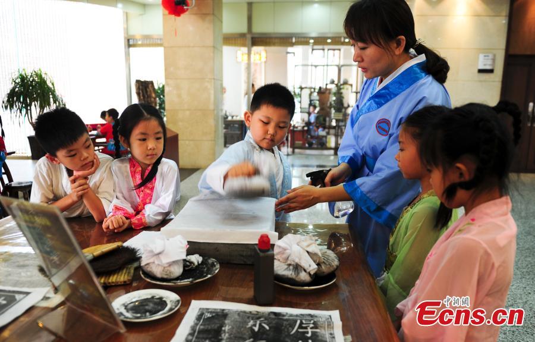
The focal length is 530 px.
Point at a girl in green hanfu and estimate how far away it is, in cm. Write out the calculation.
Position in the image: (413, 216)
Edges: (393, 318), (427, 107)
Span in the image = sqrt((427 - 393)**2 + (318 - 107)**2) = 214 px
True span ~ 64.4 cm
Distance from the camera = focal length * true span / span in the image = 530 * 64.4 / 214 = 159.5 cm
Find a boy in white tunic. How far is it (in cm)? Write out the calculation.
Position in the image: (258, 144)
Edges: (223, 194), (288, 90)
Span in the image = sqrt((288 - 223)**2 + (194 - 90)**2) = 123 px
True span ~ 45.8 cm
Distance from the camera = focal length * true span / span in the image = 530 * 45.8 / 123 = 197.3 cm
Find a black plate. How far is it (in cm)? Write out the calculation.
Position in the image: (312, 284)
Edges: (275, 282), (336, 279)
Span in the image = sqrt((336 - 275)**2 + (282 - 279)**2) = 61 px
True span ~ 15.9 cm
Distance from the camera = focal length * true span / span in the image = 530 * 15.9 / 61 = 138.1 cm
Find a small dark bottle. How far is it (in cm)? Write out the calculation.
Position in the image: (264, 272)
Edges: (263, 234), (264, 304)
Span in the image = sqrt((264 - 263)**2 + (304 - 234)**2) = 70 px
True span ~ 17.2 cm
Distance from the camera = focal length * true span / span in the image = 530 * 17.2 / 70 = 130.2 cm
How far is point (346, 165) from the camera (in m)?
2.04
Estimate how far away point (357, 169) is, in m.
2.07
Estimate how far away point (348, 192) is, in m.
1.86
